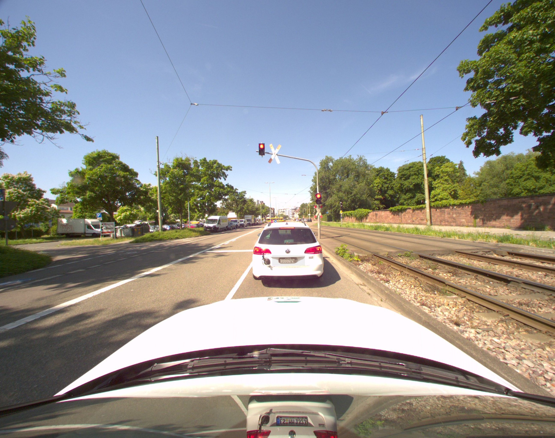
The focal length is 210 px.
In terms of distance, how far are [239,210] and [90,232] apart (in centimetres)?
2973

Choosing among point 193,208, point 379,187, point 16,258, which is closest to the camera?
point 16,258

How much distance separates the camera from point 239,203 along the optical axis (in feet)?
181

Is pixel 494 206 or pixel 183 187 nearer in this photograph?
pixel 494 206

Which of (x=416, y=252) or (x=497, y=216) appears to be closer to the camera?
(x=416, y=252)

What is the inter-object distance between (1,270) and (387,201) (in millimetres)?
87791

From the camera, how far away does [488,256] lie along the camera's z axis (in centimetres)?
725

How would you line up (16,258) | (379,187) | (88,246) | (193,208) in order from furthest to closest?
(379,187), (193,208), (88,246), (16,258)

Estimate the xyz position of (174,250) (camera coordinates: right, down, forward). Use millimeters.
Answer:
(-5922, 1776, 11540)

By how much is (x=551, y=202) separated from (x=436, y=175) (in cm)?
8347

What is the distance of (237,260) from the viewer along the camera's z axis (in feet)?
25.8

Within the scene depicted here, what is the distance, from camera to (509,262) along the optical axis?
5.90m

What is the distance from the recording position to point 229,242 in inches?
561

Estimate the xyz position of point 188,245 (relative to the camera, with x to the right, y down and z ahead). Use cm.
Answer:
(-627, 182, 1399)

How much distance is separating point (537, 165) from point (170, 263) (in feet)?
63.8

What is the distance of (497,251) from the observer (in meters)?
7.46

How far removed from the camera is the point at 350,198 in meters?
49.0

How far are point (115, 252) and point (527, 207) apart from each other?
24856 mm

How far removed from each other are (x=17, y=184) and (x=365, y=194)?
6077cm

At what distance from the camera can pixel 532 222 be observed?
1201cm

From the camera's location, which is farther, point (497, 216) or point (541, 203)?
point (497, 216)

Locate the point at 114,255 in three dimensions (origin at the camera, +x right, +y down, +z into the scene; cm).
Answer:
(-866, 196, 1077)

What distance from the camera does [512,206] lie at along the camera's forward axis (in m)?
13.2
